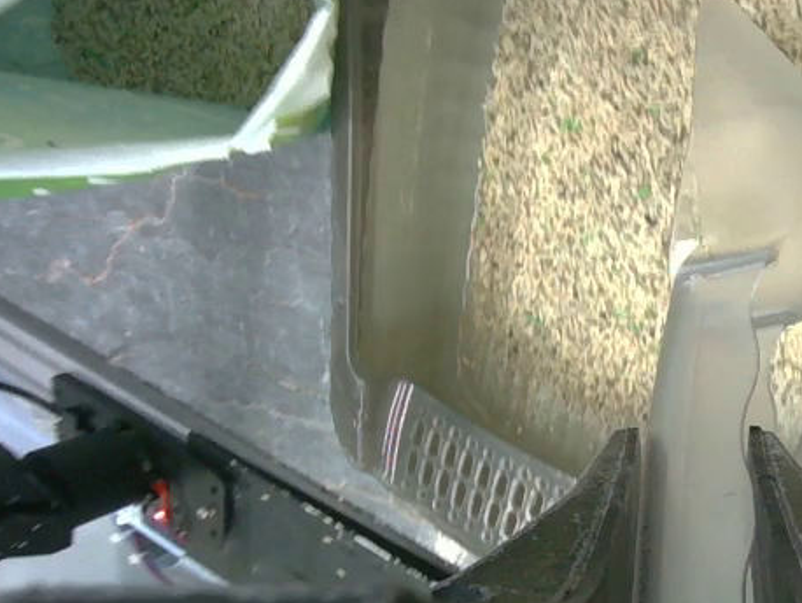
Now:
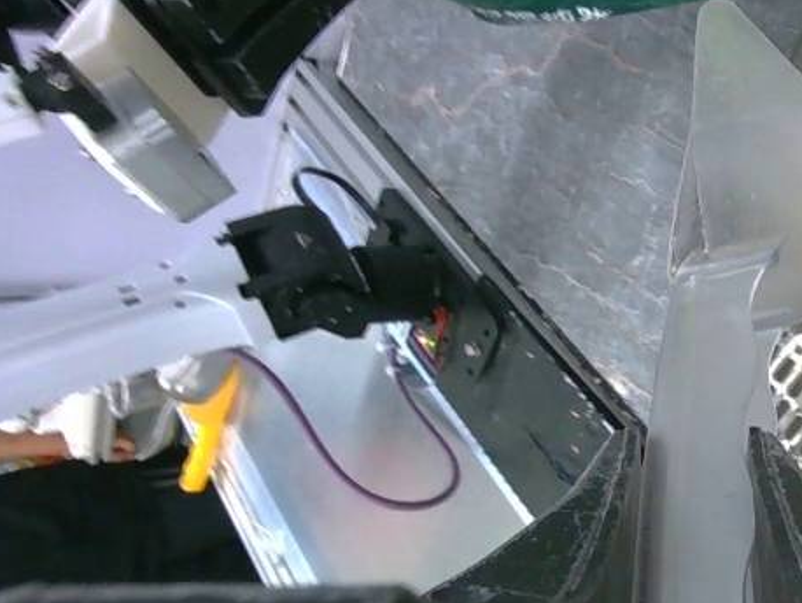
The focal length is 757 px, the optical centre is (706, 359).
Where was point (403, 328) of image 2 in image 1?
[133, 511]
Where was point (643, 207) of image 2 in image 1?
[311, 325]
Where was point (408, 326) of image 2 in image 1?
[138, 507]
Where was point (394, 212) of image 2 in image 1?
[75, 398]
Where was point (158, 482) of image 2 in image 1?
out of view
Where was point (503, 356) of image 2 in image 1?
[241, 506]
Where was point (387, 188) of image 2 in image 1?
[59, 374]
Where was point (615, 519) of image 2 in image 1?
on the gripper
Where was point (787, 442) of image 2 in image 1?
[476, 520]
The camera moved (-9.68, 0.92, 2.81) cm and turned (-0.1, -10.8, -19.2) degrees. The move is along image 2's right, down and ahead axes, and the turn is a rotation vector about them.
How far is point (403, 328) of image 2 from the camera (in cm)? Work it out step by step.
In image 1: (133, 511)
Lens distortion: too large to triangulate
Depth ~ 66.8 cm
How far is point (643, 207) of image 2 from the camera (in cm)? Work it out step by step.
In image 1: (311, 325)
Lens distortion: small
With the camera's turn undone = (311, 325) rotated by (0.1, 10.8, 19.2) degrees = (506, 230)
Parallax in x = 506 - 643 = -137 px
Pixels from centre = 506 - 706 = -200 px
Depth = (focal length * move right - pixels from centre * move ahead) / parallax = (757 * (-9.68) - (-200) * 2.81) / (-137) = (-7327.76 - (-562)) / (-137) = -6765.76 / (-137) = 49.4 cm
